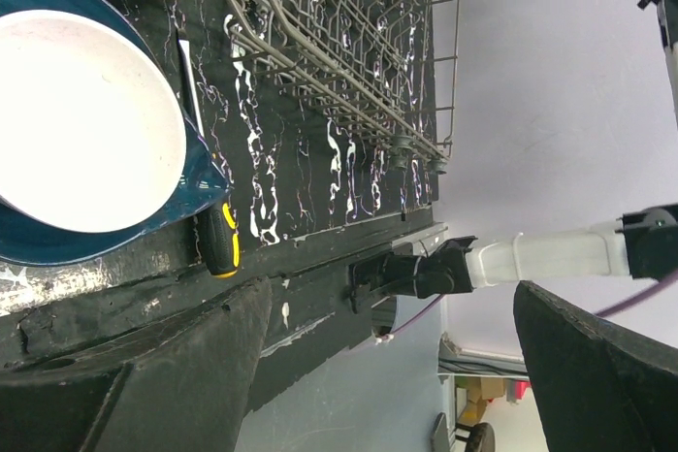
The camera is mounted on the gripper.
If the robot was trying to centre the yellow-and-black screwdriver at (214, 218), did its aim overshoot to the right?
1. yes
2. no
Answer: 1. yes
To keep a napkin apart from the white bowl at (88, 123), which side of the photo, right or left, should it be placed on?
1. right
2. left
Answer: 1. right
